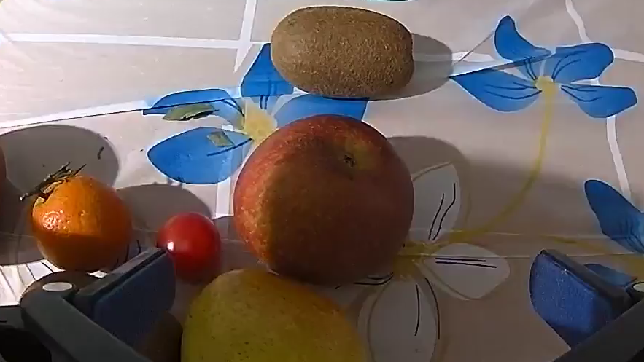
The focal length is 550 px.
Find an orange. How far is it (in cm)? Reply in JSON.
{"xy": [82, 223], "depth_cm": 18.2}
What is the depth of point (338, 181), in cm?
18.4
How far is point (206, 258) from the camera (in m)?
0.202
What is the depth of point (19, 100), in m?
0.246
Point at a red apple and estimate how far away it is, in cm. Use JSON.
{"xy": [325, 191], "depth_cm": 18.2}
